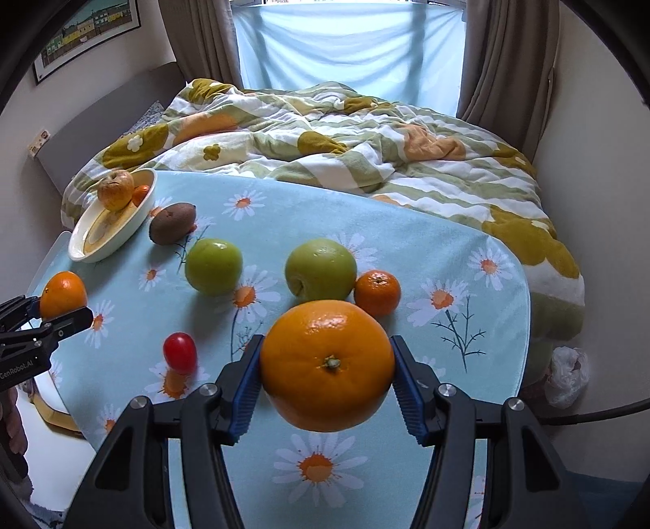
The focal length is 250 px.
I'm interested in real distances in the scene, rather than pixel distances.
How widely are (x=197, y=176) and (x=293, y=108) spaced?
2.105ft

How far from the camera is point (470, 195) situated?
1.768 ft

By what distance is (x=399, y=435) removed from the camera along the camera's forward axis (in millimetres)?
145

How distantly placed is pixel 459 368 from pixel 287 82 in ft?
5.369

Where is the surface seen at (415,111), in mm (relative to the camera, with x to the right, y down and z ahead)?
(376, -694, 824)

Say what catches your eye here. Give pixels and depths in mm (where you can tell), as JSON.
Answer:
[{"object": "small mandarin", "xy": [377, 293], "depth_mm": 177}, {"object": "crumpled white bag", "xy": [567, 377]}]

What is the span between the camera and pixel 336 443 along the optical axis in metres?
0.146

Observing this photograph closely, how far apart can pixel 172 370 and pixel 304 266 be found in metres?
0.147

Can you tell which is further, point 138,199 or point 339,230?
point 138,199

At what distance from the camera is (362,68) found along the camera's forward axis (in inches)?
38.48

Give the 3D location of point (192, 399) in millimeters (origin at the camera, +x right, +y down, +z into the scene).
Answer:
(-43, 39, 66)

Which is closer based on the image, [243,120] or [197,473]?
[197,473]

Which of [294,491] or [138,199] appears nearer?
[294,491]

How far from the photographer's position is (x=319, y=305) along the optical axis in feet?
0.337

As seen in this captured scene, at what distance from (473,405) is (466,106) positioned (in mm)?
1348

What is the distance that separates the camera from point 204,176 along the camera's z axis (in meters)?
0.330

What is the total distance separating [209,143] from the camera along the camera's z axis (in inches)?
26.52

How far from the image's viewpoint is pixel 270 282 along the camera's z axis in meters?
0.220
